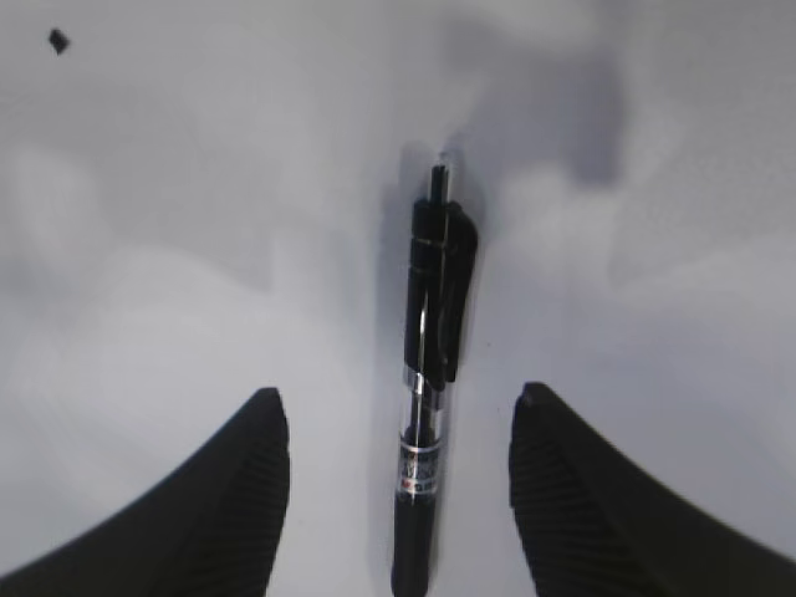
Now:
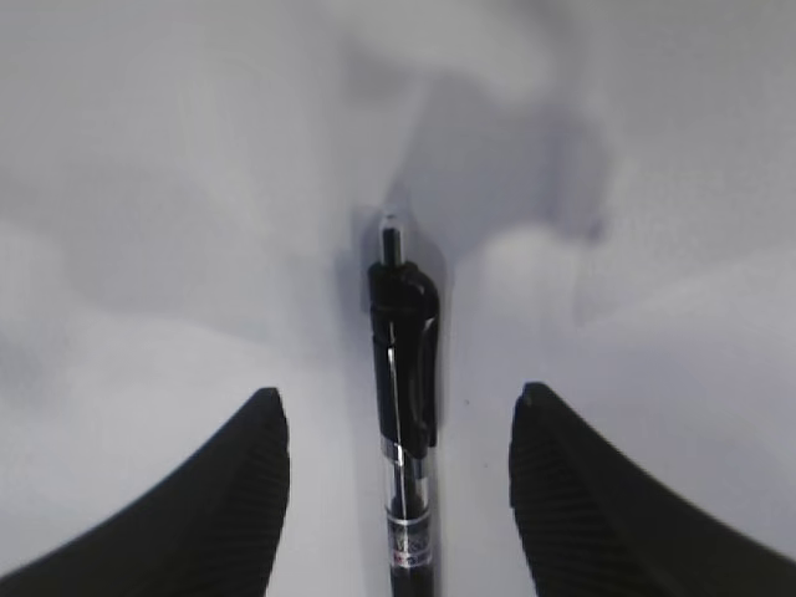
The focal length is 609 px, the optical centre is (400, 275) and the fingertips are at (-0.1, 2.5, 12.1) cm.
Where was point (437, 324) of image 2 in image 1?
[472, 264]
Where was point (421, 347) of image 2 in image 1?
[453, 284]
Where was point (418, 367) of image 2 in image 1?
[449, 303]
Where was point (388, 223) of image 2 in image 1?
[440, 160]
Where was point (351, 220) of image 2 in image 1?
[401, 157]
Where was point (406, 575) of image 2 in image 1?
[410, 501]
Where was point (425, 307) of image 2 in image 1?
[464, 247]
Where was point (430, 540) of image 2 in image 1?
[438, 470]
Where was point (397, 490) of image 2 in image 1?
[412, 418]
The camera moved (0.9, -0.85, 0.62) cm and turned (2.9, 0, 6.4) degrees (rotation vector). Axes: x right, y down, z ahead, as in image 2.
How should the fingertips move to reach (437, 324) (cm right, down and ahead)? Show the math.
In image 1: (472, 264)
Lens distortion: small
Without the rotation = (472, 264) rotated by (-2.9, 0, -6.4) degrees = (472, 287)
Parallax in y = 287 - 324 = -37 px
Pixels from centre = 287 - 275 = 12 px
Depth = (focal length × move down - pixels from centre × move ahead) / parallax = (609 × (-0.85) - 12 × 0.62) / (-37) = (-517.65 - 7.44) / (-37) = -525.09 / (-37) = 14.2 cm
Right of the camera = (x - centre x) × depth / focal length = (437 - 400) × 14.2 / 609 = 0.9 cm
Down from the camera = (y - centre y) × depth / focal length = (324 - 275) × 14.2 / 609 = 1.1 cm
Offset = (right, down, depth) - fingertips = (0.9, 1.1, 14.2) - (-0.1, 2.5, 12.1) = (1.0, -1.4, 2.1) cm
Between the fingers? no
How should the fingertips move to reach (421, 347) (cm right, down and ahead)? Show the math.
In image 1: (453, 284)
Lens distortion: small
Without the rotation = (453, 284) rotated by (-2.9, 0, -6.4) degrees = (455, 309)
Parallax in y = 309 - 347 = -38 px
Pixels from centre = 309 - 275 = 34 px
Depth = (focal length × move down - pixels from centre × move ahead) / parallax = (609 × (-0.85) - 34 × 0.62) / (-38) = (-517.65 - 21.08) / (-38) = -538.73 / (-38) = 14.2 cm
Right of the camera = (x - centre x) × depth / focal length = (421 - 400) × 14.2 / 609 = 0.5 cm
Down from the camera = (y - centre y) × depth / focal length = (347 - 275) × 14.2 / 609 = 1.7 cm
Offset = (right, down, depth) - fingertips = (0.5, 1.7, 14.2) - (-0.1, 2.5, 12.1) = (0.6, -0.8, 2.1) cm
Between the fingers? no
